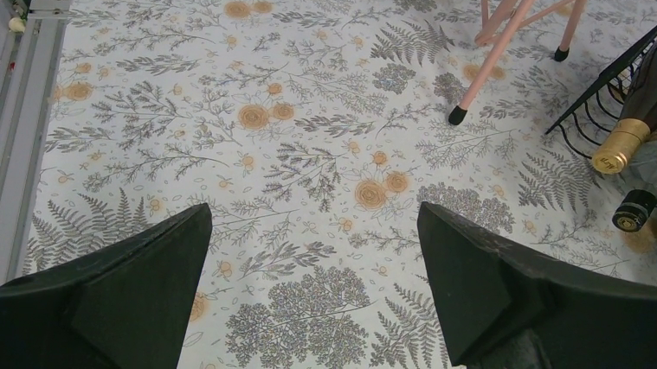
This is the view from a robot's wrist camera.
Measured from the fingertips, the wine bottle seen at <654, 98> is 446mm away.
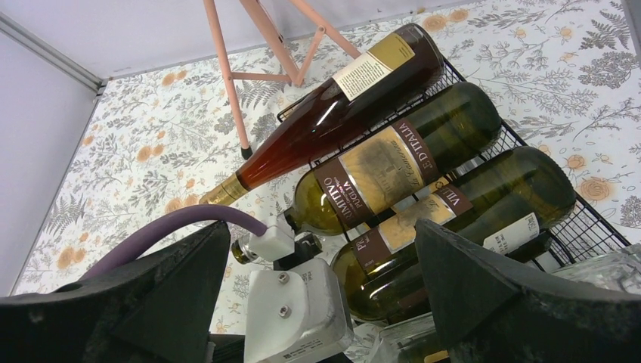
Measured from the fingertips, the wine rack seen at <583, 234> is 374mm away.
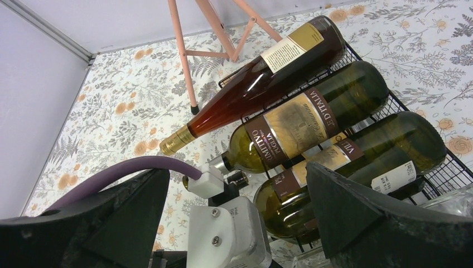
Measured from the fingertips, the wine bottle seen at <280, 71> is 225mm away.
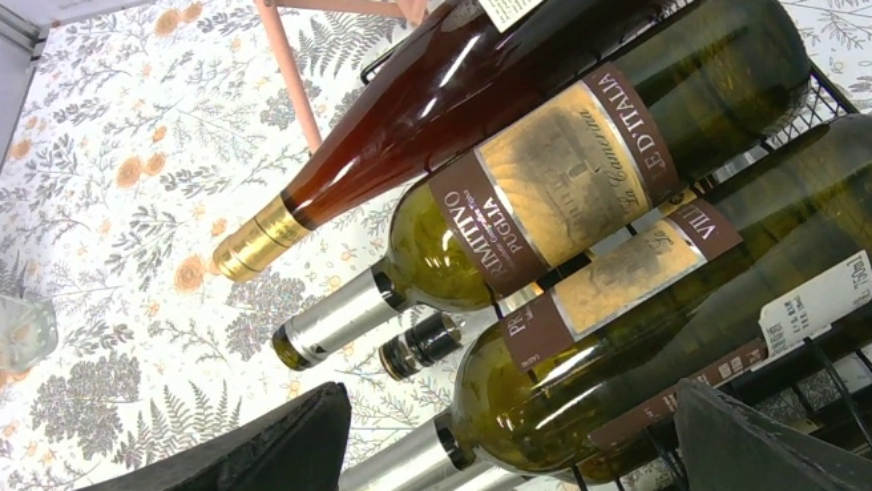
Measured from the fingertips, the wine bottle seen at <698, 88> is 177mm away.
